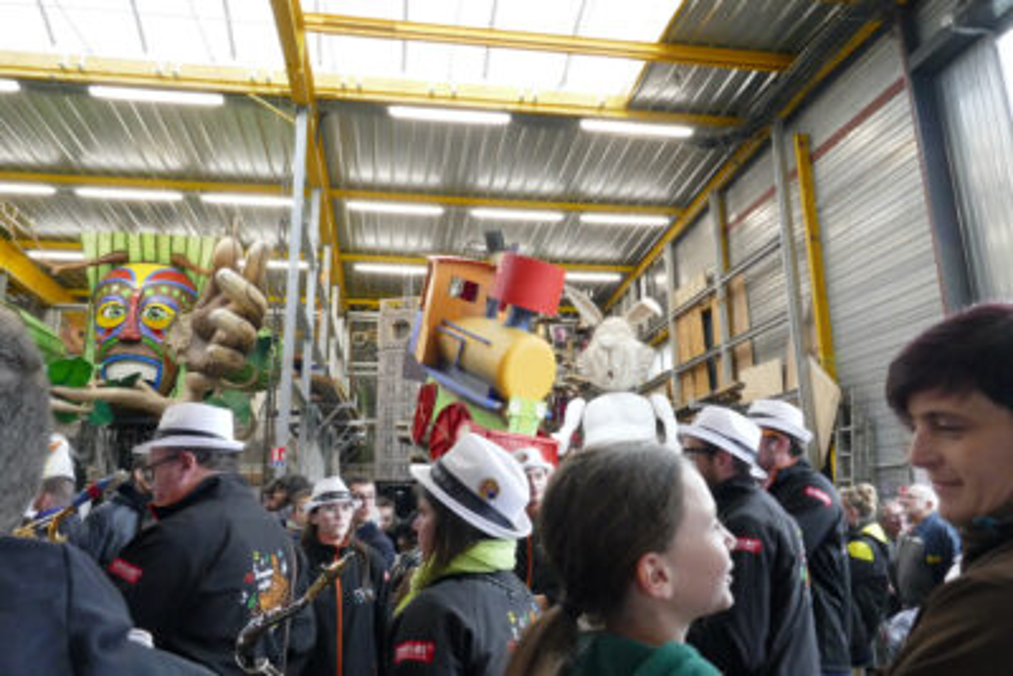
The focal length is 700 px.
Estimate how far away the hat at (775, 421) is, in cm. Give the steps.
Opposite edges: (747, 409), (813, 435)
Real span ≈ 26.8 cm
Span in the image = √((813 − 747)² + (435 − 409)²) = 71 px
Depth = focal length × real span ÷ span in the image = 700 × 26.8 ÷ 71 = 264.2 cm
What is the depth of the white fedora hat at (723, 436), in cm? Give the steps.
Opposite edges: (681, 426), (766, 476)
Real span ≈ 30.3 cm
Span in the image = √((766 − 681)² + (476 − 426)²) = 99 px
Depth = focal length × real span ÷ span in the image = 700 × 30.3 ÷ 99 = 214.2 cm
